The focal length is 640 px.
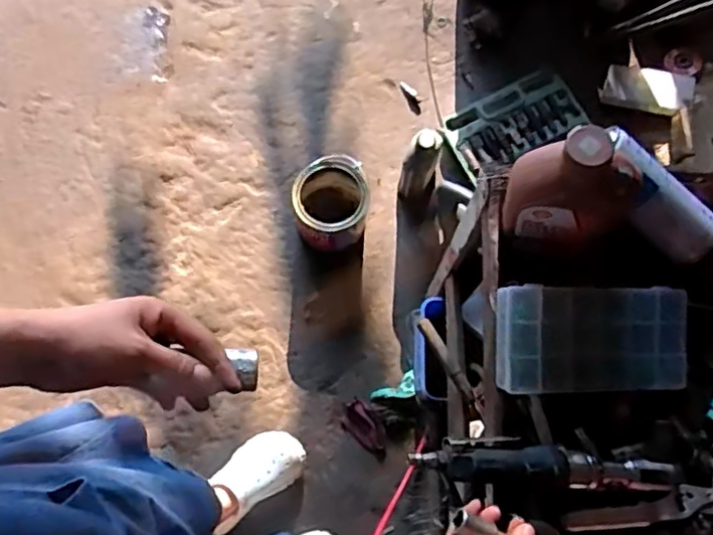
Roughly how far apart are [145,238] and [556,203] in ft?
3.729

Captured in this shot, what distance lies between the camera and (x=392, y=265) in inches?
58.57

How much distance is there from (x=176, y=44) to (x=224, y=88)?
17.1 centimetres

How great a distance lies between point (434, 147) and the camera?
1.362m

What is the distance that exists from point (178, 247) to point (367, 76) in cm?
62.2

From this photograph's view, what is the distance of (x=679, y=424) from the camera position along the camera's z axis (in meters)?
0.686

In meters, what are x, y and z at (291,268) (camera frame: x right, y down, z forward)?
(-0.150, 0.001, 1.481)

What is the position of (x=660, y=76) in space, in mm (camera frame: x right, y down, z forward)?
(739, -464, 1569)

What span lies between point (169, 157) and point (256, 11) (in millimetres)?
453

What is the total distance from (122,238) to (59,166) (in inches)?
9.02

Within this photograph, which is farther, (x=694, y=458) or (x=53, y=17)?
(x=53, y=17)

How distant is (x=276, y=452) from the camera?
4.261 ft

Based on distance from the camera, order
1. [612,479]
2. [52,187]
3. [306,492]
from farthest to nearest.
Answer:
[52,187], [306,492], [612,479]

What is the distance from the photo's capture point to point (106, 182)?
4.958 ft

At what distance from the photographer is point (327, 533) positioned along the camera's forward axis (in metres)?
1.290

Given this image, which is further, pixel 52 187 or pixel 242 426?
pixel 52 187

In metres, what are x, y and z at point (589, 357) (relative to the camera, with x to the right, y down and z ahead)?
(0.238, 0.092, 0.658)

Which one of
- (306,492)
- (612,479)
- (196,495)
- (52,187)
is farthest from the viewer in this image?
(52,187)

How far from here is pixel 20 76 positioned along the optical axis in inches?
65.43

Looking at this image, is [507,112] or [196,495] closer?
[196,495]

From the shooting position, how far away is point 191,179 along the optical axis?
4.885 ft

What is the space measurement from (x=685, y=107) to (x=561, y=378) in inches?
44.64

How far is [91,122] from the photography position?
1.562m
